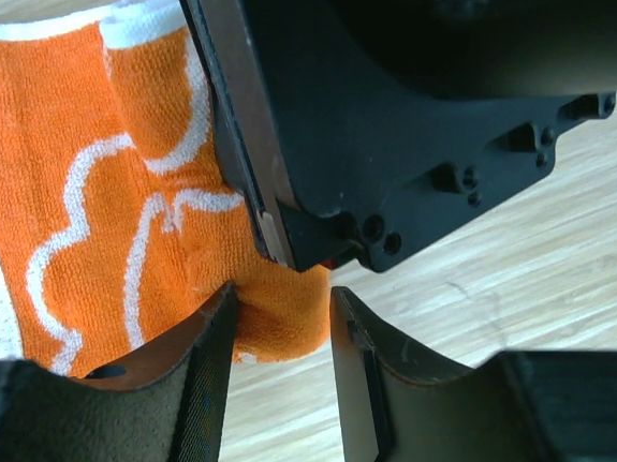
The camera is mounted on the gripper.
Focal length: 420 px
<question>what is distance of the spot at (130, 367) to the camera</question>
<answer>2.9 inches</answer>
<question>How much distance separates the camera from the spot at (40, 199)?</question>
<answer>5.8 inches</answer>
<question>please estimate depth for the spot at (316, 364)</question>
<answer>7.7 inches</answer>
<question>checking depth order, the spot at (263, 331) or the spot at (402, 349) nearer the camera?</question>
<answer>the spot at (402, 349)</answer>
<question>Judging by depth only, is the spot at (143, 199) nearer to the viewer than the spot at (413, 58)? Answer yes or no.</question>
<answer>no</answer>
